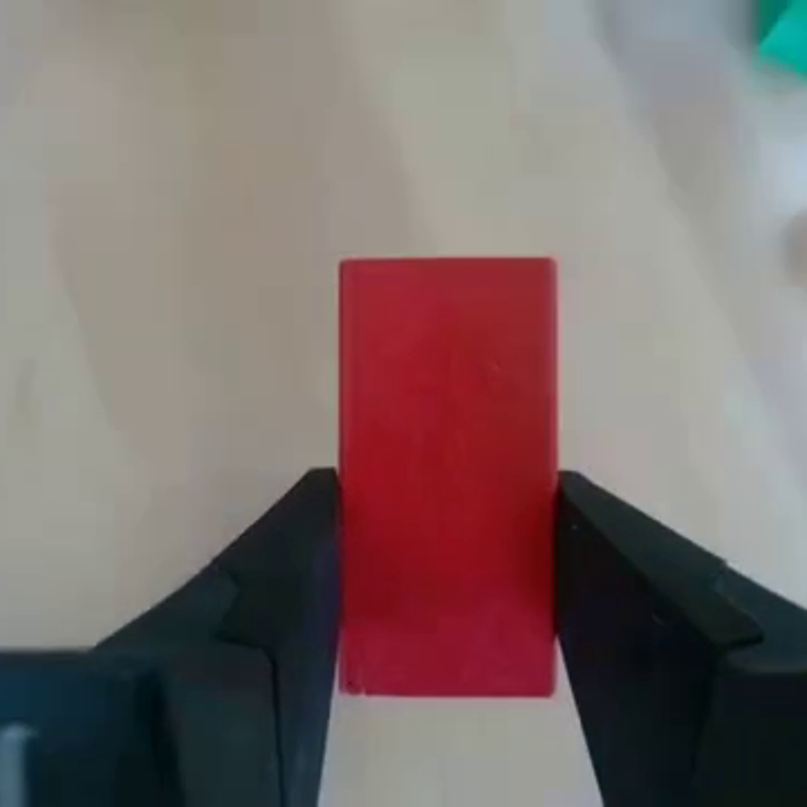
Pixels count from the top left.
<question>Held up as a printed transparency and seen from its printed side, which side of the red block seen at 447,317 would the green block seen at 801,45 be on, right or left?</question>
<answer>right</answer>
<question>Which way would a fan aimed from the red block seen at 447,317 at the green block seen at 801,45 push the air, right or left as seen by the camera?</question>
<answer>right</answer>
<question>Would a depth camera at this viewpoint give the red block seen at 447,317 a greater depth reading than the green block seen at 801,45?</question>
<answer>no</answer>
